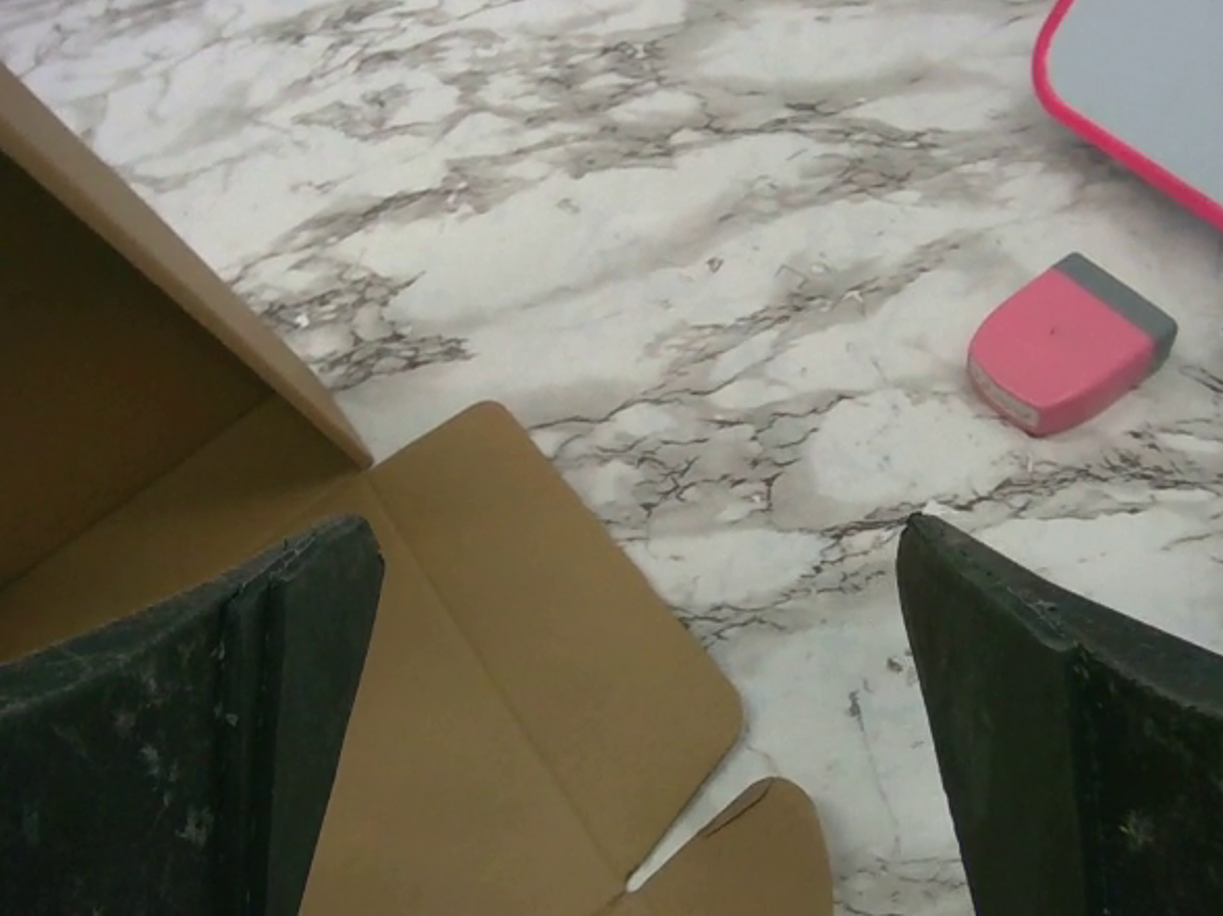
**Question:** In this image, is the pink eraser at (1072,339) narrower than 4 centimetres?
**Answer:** No

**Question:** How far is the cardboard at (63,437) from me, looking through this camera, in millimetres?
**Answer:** Its depth is about 317 millimetres.

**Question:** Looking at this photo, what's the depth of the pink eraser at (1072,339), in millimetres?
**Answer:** It's about 278 millimetres away.

